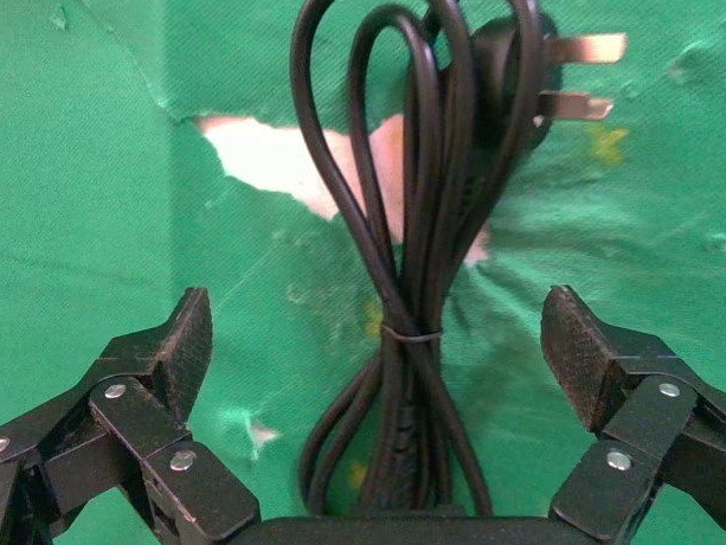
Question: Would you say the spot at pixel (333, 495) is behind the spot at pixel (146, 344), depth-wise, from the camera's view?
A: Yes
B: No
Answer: A

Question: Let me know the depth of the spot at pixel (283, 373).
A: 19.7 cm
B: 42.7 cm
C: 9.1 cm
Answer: A

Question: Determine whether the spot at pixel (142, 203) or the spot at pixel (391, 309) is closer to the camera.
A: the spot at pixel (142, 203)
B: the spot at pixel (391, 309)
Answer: B

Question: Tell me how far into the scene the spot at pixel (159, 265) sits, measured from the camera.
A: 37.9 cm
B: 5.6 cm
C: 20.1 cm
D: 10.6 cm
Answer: C

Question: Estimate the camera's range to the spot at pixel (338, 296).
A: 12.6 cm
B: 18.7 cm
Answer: B

